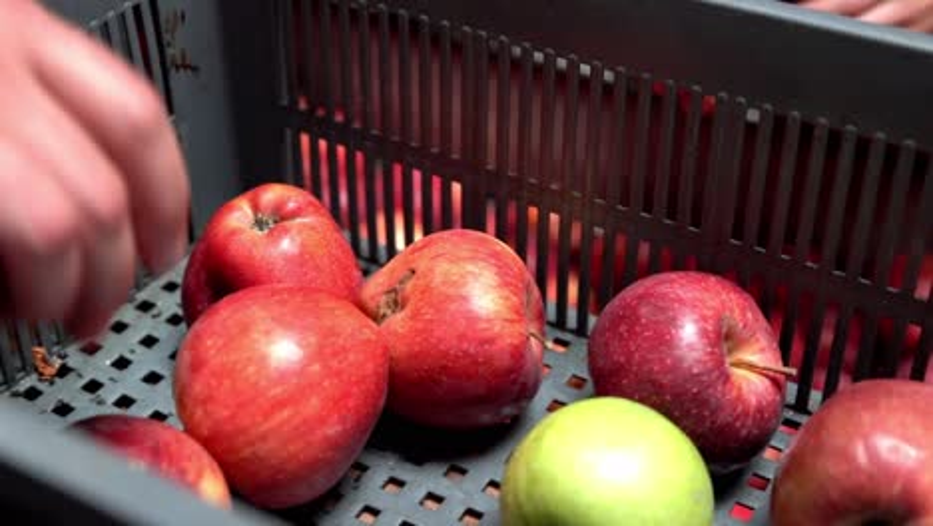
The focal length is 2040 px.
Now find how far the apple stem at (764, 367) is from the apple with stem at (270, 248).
0.199 m
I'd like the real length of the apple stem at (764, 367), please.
0.025 m
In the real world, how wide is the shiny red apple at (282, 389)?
0.076 m
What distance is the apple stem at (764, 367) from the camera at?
0.769 m
